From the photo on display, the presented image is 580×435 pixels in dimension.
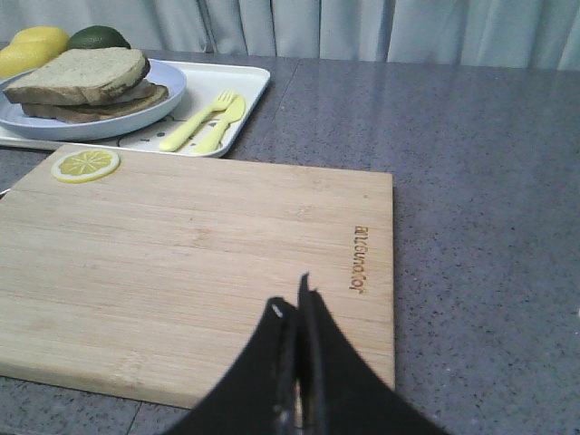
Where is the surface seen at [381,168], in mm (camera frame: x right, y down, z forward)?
(94, -39, 448)

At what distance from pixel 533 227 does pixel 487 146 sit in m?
0.14

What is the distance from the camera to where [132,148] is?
47.6 centimetres

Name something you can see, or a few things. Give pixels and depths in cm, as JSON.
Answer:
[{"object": "lemon slice", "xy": [86, 164], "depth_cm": 41.6}, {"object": "sandwich", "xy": [99, 102], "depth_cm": 47.2}, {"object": "light-blue plate", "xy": [169, 83], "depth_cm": 59.1}, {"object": "bread", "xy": [77, 75], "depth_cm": 49.0}, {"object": "wooden cutting board", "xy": [181, 263], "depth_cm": 31.3}, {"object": "white tray", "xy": [244, 84], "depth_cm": 62.2}]

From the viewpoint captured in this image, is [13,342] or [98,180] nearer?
[13,342]

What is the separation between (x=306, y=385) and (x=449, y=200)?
0.35 metres

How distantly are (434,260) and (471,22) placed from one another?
0.47 m

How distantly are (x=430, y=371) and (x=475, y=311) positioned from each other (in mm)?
61

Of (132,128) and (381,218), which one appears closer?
(381,218)

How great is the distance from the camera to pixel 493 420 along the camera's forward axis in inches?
9.38

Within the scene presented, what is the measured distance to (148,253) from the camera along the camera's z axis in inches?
12.68

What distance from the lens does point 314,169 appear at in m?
0.41

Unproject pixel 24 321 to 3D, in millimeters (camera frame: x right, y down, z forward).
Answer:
(-160, 70, 274)

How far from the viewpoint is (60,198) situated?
37.7 cm

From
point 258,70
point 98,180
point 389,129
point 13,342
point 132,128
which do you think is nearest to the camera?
point 13,342

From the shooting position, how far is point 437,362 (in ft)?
0.87

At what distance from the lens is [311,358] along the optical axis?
3.26 inches

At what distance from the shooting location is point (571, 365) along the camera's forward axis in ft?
0.87
